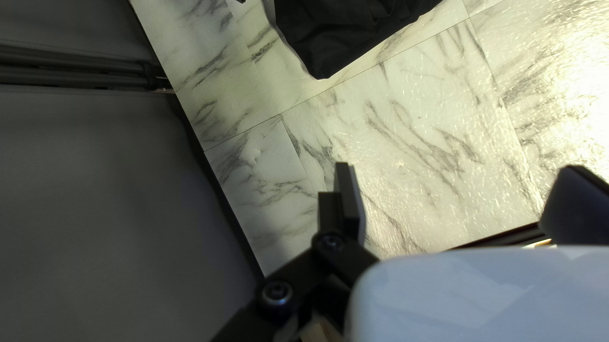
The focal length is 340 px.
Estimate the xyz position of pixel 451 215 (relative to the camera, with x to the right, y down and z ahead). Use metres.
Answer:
(0.222, 0.053, 0.533)

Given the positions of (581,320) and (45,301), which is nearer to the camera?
(581,320)

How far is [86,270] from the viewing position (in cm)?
37.0

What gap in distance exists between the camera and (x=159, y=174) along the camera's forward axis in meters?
0.53

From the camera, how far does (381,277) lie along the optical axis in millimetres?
78

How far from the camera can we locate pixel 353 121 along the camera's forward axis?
54.0 centimetres

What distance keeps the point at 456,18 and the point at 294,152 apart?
30.1 centimetres

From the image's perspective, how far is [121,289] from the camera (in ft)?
1.30

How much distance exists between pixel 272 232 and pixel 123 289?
0.26 metres

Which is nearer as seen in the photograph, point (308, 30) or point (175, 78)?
point (308, 30)

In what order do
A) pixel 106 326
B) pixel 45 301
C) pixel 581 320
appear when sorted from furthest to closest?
pixel 106 326, pixel 45 301, pixel 581 320

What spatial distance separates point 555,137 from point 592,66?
0.10m

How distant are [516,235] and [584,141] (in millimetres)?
155

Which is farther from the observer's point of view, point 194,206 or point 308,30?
point 194,206

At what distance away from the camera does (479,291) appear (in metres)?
0.07

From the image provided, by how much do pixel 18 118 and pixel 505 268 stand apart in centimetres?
47.3

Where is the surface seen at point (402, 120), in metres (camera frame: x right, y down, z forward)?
(0.144, -0.091, 0.522)

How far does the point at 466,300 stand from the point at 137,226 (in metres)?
0.46

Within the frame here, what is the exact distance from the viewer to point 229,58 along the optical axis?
0.57 meters

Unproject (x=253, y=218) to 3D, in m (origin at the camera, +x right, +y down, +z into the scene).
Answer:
(-0.094, 0.067, 0.615)

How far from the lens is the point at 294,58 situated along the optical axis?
542 millimetres

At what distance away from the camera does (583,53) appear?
45.1 centimetres

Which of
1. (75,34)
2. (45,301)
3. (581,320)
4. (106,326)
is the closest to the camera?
(581,320)
